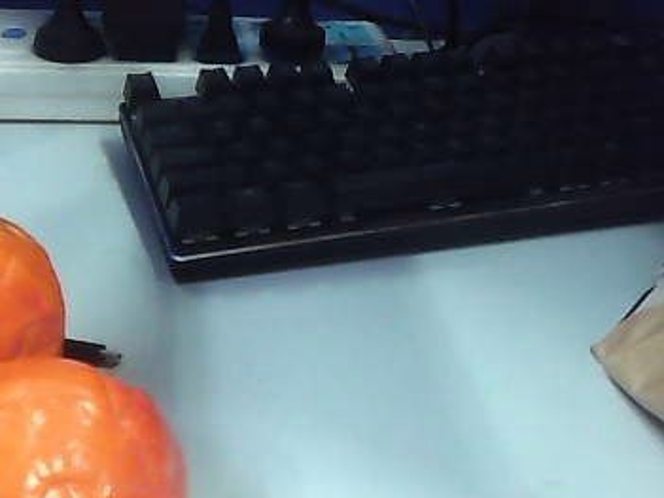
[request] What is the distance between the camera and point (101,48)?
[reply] 49.8 centimetres.
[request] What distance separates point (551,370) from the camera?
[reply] 34.7 centimetres.
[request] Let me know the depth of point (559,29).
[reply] 59.0 centimetres.
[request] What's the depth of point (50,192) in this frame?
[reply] 43.3 centimetres.
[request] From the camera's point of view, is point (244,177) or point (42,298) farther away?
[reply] Point (244,177).
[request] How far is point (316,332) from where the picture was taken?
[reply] 35.4 centimetres.
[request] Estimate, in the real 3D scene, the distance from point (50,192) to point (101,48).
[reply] 10.8 centimetres.
